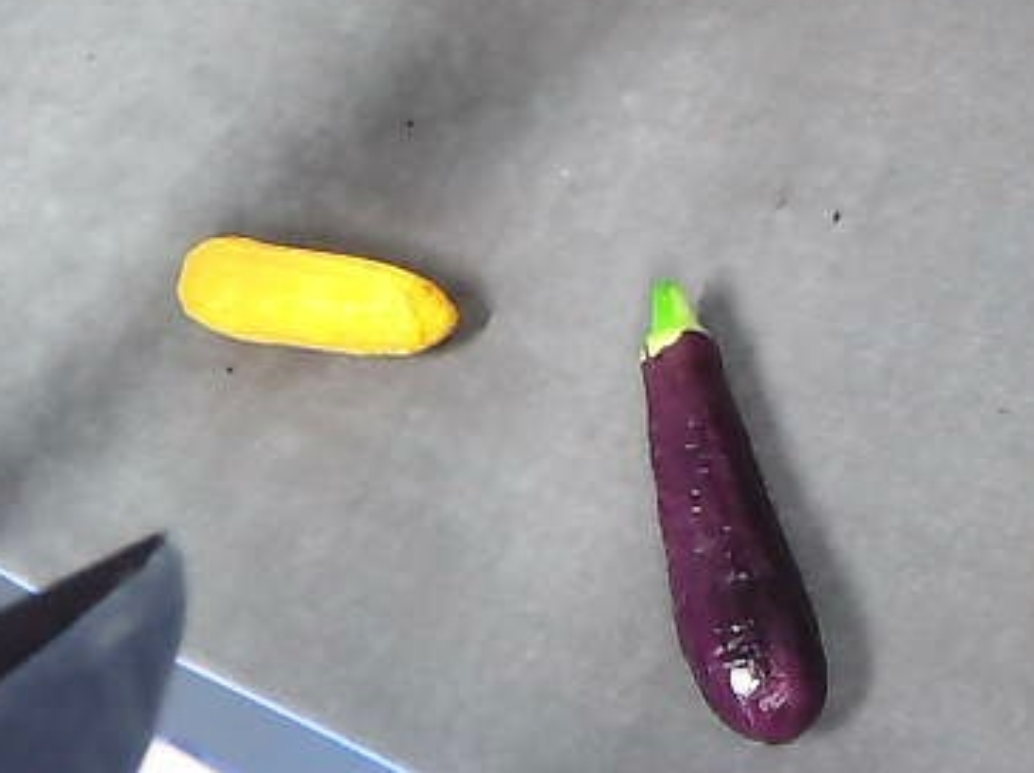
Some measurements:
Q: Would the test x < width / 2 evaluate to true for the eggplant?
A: no
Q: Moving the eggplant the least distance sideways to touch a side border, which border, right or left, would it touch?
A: right
